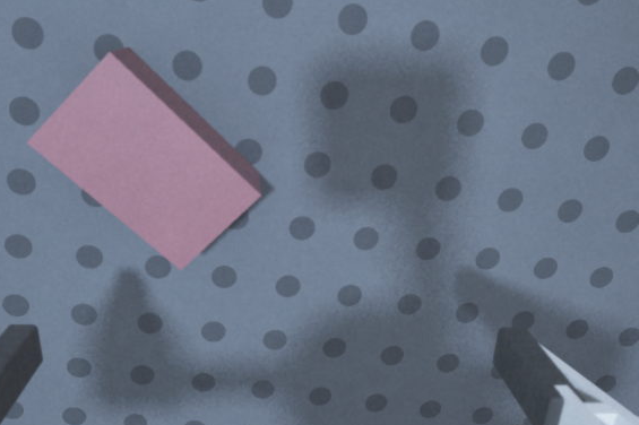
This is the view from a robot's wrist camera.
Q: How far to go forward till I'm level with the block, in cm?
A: 3.4 centimeters
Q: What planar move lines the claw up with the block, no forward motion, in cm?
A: Left: 3.3 centimeters, then up: 3.5 centimeters
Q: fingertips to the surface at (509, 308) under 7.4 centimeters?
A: No
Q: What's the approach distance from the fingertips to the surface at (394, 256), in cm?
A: 6.1 centimeters
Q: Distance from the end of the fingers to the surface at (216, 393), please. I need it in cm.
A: 9.0 centimeters
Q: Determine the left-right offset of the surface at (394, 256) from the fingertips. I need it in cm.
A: Right: 4.4 centimeters
